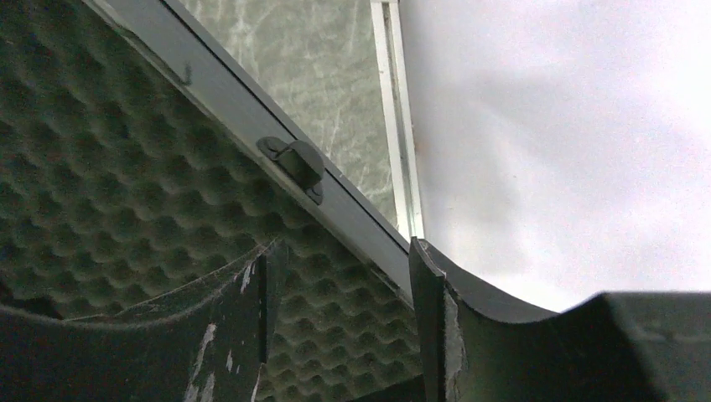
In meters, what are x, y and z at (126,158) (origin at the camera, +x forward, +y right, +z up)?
(0.162, -0.106, 0.018)

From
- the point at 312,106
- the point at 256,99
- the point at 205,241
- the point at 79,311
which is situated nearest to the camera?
the point at 256,99

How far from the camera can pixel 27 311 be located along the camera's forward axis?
0.710 ft

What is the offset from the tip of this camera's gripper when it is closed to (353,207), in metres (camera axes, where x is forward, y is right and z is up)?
(0.020, 0.002, 0.015)

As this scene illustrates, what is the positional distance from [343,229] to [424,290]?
5.0cm

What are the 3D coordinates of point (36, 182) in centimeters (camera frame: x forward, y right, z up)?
(17.4, -15.7, 0.8)

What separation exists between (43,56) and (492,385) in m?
0.184

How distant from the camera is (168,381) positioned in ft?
0.200

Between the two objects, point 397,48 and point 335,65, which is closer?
point 335,65

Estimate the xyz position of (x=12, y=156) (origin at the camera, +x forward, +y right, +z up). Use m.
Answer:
(0.166, -0.161, 0.020)

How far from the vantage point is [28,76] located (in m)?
0.142

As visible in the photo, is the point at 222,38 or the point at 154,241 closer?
the point at 154,241

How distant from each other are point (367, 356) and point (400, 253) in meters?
0.083

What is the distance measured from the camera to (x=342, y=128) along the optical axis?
1.131ft

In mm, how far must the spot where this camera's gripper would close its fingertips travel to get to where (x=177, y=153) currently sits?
85

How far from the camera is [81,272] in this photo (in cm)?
20.6

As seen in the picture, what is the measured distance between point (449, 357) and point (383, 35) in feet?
1.097

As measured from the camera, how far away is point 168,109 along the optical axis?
146 millimetres

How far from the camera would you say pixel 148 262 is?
0.199 meters

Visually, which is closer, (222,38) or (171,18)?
(171,18)

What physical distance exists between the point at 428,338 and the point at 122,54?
14.8 cm

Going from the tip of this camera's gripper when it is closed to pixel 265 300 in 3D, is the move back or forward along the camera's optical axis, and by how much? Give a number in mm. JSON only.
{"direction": "back", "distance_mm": 29}

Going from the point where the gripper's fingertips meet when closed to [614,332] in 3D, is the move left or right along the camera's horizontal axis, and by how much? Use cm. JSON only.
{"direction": "right", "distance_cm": 3.0}

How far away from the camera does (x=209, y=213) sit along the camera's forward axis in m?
0.177

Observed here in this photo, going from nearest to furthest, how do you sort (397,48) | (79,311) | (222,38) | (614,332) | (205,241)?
1. (614,332)
2. (205,241)
3. (79,311)
4. (222,38)
5. (397,48)

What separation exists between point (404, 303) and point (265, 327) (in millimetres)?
93

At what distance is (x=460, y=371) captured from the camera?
76 millimetres
